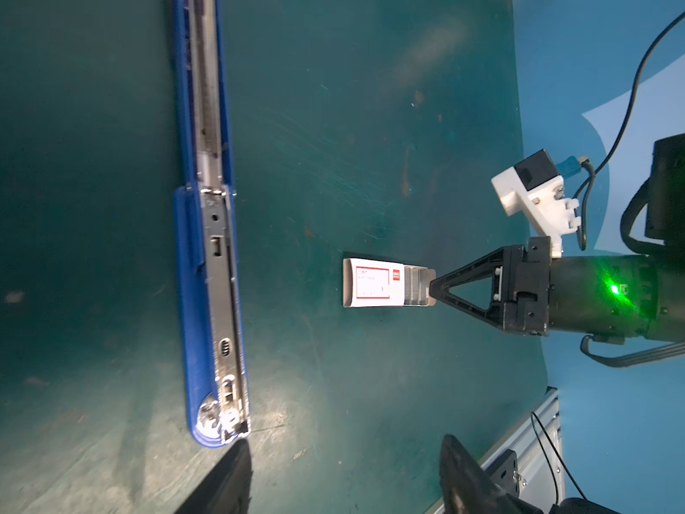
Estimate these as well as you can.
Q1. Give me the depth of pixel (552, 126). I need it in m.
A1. 0.506 m

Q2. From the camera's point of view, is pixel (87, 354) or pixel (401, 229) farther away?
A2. pixel (401, 229)

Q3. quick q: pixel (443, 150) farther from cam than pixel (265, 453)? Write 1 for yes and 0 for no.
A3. 1

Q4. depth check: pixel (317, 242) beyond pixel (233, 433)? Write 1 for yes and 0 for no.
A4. 1

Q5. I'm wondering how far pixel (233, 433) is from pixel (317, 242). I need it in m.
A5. 0.138 m

